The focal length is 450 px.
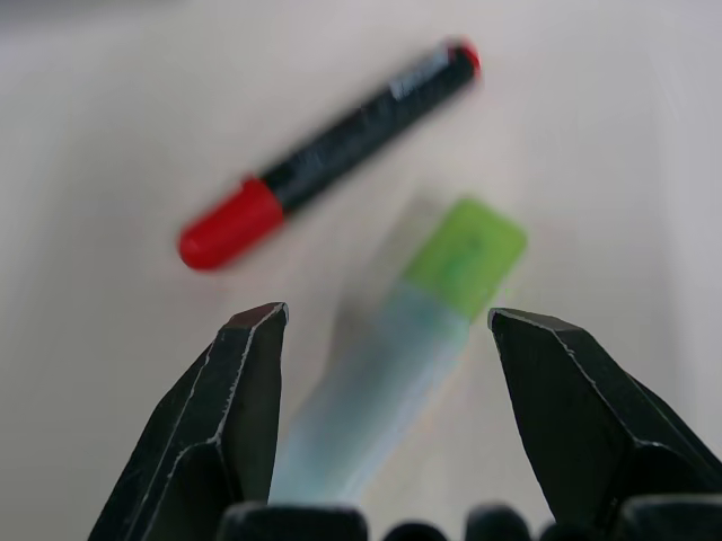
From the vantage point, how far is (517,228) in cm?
15.1

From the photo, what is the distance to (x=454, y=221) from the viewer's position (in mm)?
152

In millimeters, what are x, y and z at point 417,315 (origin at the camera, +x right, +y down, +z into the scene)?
(20, 14, 141)

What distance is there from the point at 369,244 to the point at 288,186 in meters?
0.033

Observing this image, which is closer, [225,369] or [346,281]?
[225,369]

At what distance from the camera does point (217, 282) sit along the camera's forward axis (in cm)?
14.7

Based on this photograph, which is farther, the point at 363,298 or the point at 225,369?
the point at 363,298

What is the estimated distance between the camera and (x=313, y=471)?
0.125 m

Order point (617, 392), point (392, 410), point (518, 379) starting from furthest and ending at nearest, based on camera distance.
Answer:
point (392, 410)
point (518, 379)
point (617, 392)

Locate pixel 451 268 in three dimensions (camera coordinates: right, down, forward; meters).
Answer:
(0.031, 0.000, 0.146)

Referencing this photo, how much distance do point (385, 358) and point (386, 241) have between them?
40 mm

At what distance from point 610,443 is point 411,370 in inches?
2.99

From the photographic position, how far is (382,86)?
17.1cm

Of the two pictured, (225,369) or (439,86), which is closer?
(225,369)

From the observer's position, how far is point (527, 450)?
8.3cm

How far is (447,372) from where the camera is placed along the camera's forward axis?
0.441 feet

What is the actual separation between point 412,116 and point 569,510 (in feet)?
0.433

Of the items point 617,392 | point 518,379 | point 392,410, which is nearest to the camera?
point 617,392

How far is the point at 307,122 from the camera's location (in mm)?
166

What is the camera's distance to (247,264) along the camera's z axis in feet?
0.490

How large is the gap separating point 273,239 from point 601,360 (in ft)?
0.356

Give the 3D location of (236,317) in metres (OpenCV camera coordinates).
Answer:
(-0.023, 0.009, 0.087)

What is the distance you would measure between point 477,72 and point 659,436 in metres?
0.150
